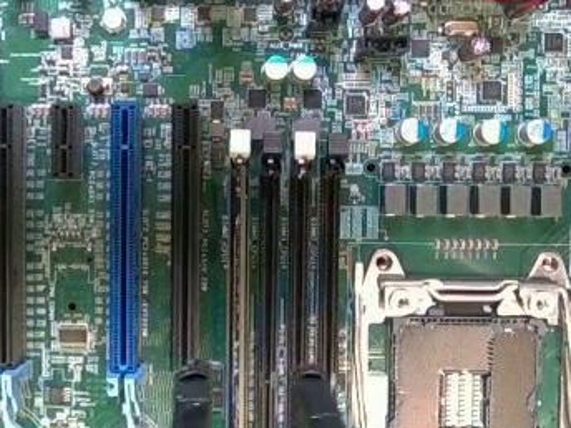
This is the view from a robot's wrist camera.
Tell me the distance from the viewpoint to the spot at <67, 274>. Answer in a sentence.
The camera sees the spot at <67, 274> at a depth of 0.22 meters.
Let me know whether the spot at <48, 374> is farther from the camera than 0.4 meters.
No
Along the viewing direction, how far away is the CPU socket at <465, 365>? Answer in a sentence.
The camera depth at the CPU socket at <465, 365> is 0.23 meters.
What's the camera's distance to the spot at <274, 269>? Answer in a sentence.
The distance from the camera to the spot at <274, 269> is 0.22 meters.
How far away from the viewer does the spot at <211, 103> sit? Answer in a sentence.
Looking through the camera, the spot at <211, 103> is about 0.22 meters away.
Depth of the spot at <37, 103> from the viewer? Answer in a sentence.
From the viewpoint of this photo, the spot at <37, 103> is 0.22 meters away.
Please report the distance between the lens and the spot at <543, 209>. Answer in a sentence.
The camera is separated from the spot at <543, 209> by 0.23 meters.
